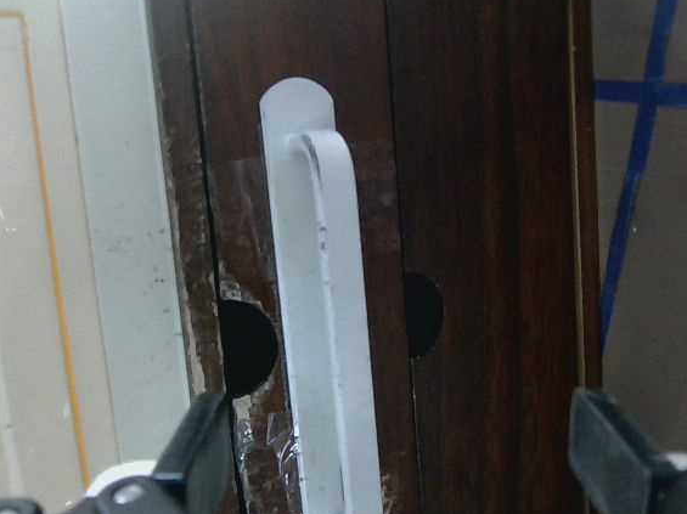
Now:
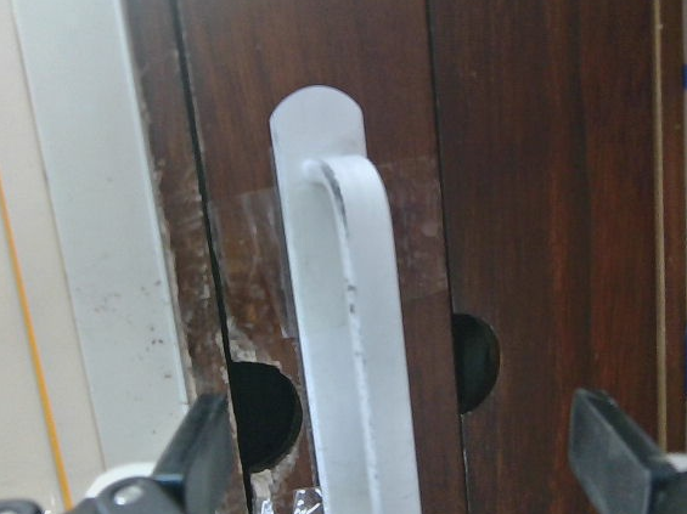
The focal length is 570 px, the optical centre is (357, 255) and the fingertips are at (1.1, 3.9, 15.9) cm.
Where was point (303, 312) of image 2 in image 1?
[281, 260]
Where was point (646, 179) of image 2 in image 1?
[564, 170]
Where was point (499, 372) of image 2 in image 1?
[442, 324]
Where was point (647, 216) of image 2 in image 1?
[565, 201]
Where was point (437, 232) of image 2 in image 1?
[392, 202]
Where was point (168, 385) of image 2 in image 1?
[166, 318]
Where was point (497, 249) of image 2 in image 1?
[442, 220]
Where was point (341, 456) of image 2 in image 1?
[309, 384]
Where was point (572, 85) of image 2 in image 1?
[502, 91]
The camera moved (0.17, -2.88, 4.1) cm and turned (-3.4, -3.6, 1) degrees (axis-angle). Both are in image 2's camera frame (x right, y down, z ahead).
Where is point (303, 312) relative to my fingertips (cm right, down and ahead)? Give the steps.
Match in image 1: (281, 260)
Lens distortion: small
Without the rotation = (281, 260) rotated by (3.4, 3.6, -1) degrees = (317, 227)
Parallax in y = 227 - 312 = -85 px
Pixels from centre = 227 - 255 = -28 px
Depth = (focal length × move down - pixels from centre × move ahead) / parallax = (570 × (-2.88) - (-28) × 4.1) / (-85) = (-1641.6 - (-114.8)) / (-85) = -1526.8 / (-85) = 18.0 cm
Right of the camera = (x - centre x) × depth / focal length = (303 - 357) × 18.0 / 570 = -1.7 cm
Down from the camera = (y - centre y) × depth / focal length = (312 - 255) × 18.0 / 570 = 1.8 cm
From the fingertips = (right, down, depth) - fingertips = (-1.7, 1.8, 18.0) - (1.1, 3.9, 15.9) = (-2.8, -2.1, 2.1) cm
Between the fingers? no
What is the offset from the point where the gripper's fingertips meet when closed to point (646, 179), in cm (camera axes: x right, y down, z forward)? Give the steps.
Match in image 1: (564, 170)
Lens distortion: small
Without the rotation = (564, 170) rotated by (3.4, 3.6, -1) degrees = (606, 128)
Parallax in y = 128 - 179 = -51 px
Pixels from centre = 128 - 255 = -127 px
Depth = (focal length × move down - pixels from centre × move ahead) / parallax = (570 × (-2.88) - (-127) × 4.1) / (-51) = (-1641.6 - (-520.7)) / (-51) = -1120.9 / (-51) = 22.0 cm
Right of the camera = (x - centre x) × depth / focal length = (646 - 357) × 22.0 / 570 = 11.2 cm
Down from the camera = (y - centre y) × depth / focal length = (179 - 255) × 22.0 / 570 = -2.9 cm
From the fingertips = (right, down, depth) - fingertips = (11.2, -2.9, 22.0) - (1.1, 3.9, 15.9) = (10.1, -6.8, 6.1) cm
Between the fingers? no
